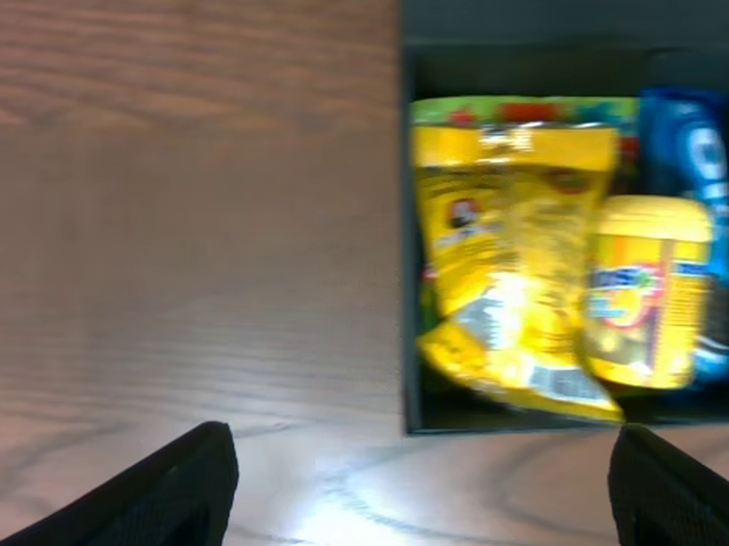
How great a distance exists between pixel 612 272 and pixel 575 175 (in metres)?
0.059

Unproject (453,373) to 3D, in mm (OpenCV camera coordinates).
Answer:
(46, 52, 259)

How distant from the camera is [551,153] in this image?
27.0 cm

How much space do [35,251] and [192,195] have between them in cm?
10.0

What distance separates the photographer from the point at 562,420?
23.2cm

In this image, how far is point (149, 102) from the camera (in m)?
0.320

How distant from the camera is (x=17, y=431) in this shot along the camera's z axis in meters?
0.327

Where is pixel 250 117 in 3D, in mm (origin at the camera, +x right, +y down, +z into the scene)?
(-68, -94, 316)

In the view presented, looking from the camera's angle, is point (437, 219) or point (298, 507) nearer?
point (437, 219)

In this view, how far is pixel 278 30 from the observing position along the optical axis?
0.315 m

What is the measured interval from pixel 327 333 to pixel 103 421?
0.145 metres

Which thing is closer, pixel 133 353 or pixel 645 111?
pixel 645 111

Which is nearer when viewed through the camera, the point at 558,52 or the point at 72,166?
the point at 558,52

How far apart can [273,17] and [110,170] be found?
136 millimetres

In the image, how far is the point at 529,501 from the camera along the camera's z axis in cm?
30.6

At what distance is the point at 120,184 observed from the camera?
1.055ft

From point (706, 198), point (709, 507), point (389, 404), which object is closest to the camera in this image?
point (709, 507)

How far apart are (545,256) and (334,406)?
0.159 m

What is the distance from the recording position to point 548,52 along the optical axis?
23.2cm

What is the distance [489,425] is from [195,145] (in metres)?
0.234

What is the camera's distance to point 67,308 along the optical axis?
324mm

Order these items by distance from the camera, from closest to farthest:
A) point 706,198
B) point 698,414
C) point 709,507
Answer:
point 709,507 → point 698,414 → point 706,198

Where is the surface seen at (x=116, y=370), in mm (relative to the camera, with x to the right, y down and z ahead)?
(-149, 59, 322)
